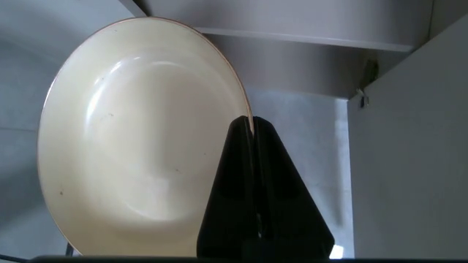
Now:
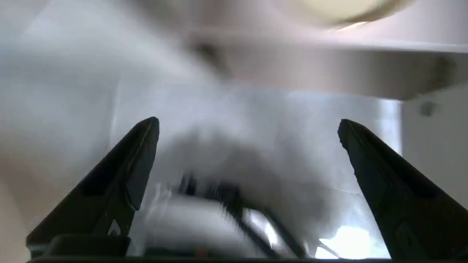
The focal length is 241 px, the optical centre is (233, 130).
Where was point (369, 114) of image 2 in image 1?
[330, 115]
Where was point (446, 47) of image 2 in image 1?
[357, 43]
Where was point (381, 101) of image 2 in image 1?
[336, 101]
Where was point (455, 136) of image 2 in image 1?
[376, 119]
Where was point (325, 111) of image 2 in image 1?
[291, 111]
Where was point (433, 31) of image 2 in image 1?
[348, 32]
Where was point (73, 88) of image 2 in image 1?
hidden
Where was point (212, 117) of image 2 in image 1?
hidden
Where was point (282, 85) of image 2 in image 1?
[252, 83]
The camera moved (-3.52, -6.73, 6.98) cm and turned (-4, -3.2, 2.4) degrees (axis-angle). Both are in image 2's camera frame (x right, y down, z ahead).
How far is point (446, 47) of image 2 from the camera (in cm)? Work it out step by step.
In image 1: (357, 43)
Lens distortion: small
Without the rotation = (357, 43) rotated by (4, 3.2, -2.4) degrees = (374, 15)
Shift in x = 374 - 446 = -72 px
Pixels from centre = 374 - 233 = 141 px
Depth = (focal length * move right - pixels from centre * move ahead) / shift = (241 * (-3.52) - 141 * 6.98) / (-72) = (-848.32 - 984.18) / (-72) = -1832.5 / (-72) = 25.5 cm
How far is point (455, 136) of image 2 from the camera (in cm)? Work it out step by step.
In image 1: (376, 119)
Lens distortion: small
Without the rotation = (376, 119) rotated by (4, 3.2, -2.4) degrees = (395, 95)
Shift in x = 395 - 455 = -60 px
Pixels from centre = 395 - 233 = 162 px
Depth = (focal length * move right - pixels from centre * move ahead) / shift = (241 * (-3.52) - 162 * 6.98) / (-60) = (-848.32 - 1130.76) / (-60) = -1979.08 / (-60) = 33.0 cm
